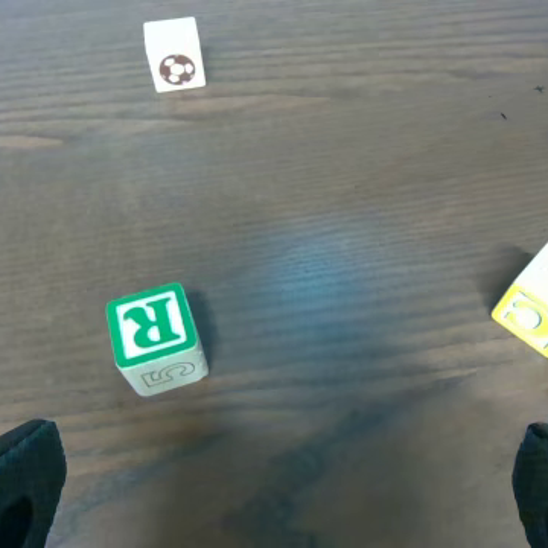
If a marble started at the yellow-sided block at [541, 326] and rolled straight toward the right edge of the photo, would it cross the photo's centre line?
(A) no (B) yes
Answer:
A
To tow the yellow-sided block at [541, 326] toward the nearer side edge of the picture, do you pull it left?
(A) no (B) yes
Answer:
A
